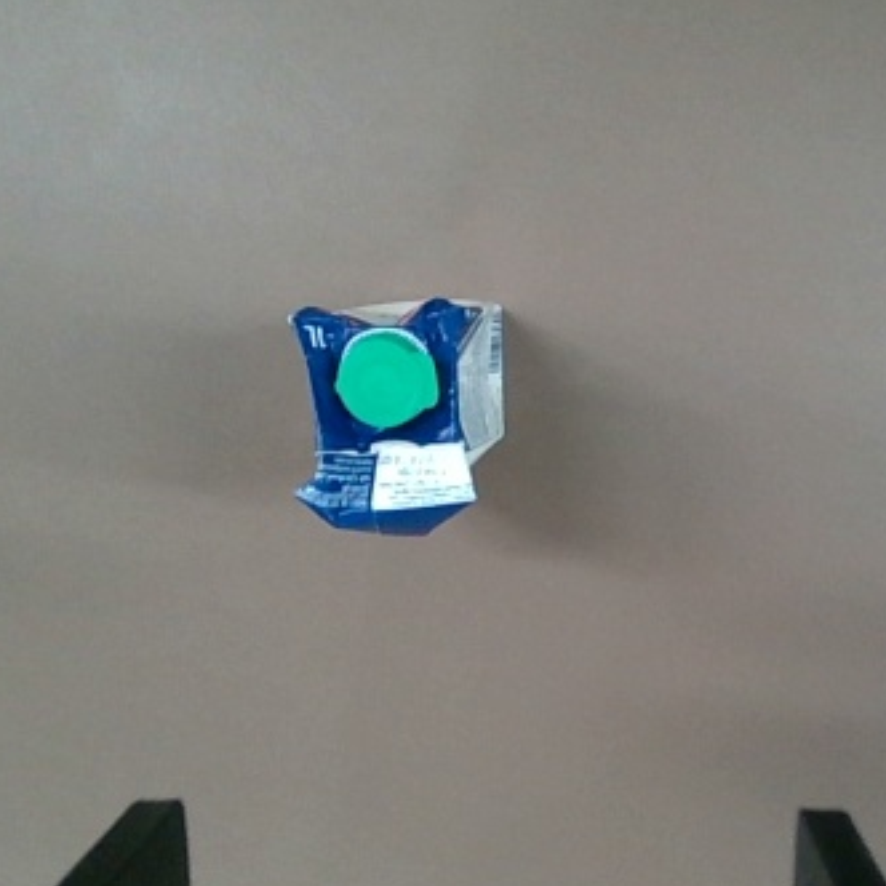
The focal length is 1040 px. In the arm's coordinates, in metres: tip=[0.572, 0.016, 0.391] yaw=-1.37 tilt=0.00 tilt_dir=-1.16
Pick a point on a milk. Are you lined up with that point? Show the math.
Milk: pixel (390, 417)
Where the gripper would land: (540, 485)
Error right in the picture ≈ -0.048 m
Error up in the picture ≈ 0.052 m
Picture right, in the arm's axes = (cos(yaw), sin(yaw)) = (cos(-1.37), sin(-1.37)) = (0.199, -0.980)
Picture up, in the arm's axes = (-sin(yaw), cos(yaw)) = (0.980, 0.199)
Move = error right · picture right + error up · picture up = -0.048 · (0.199, -0.980) + 0.052 · (0.980, 0.199) = (0.041, 0.057) m
Target = tip + move = (0.572, 0.016) + (0.041, 0.057) = (0.613, 0.073) m
Length of the move = √(0.041² + 0.057²) = 0.070 m
Lined up (within 0.02 m)? 0.070 ≥ 0.02, so no
